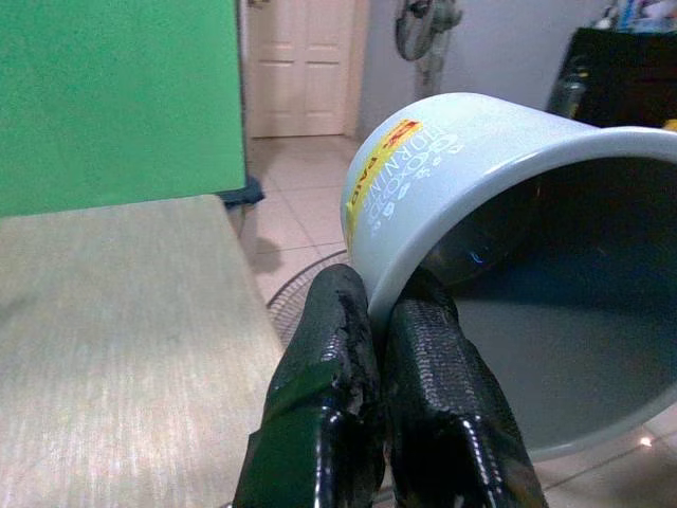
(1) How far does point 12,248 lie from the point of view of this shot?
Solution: 384 mm, roughly.
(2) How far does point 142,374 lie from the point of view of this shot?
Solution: 275 mm, roughly.
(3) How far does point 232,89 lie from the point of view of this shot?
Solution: 456 mm, roughly.
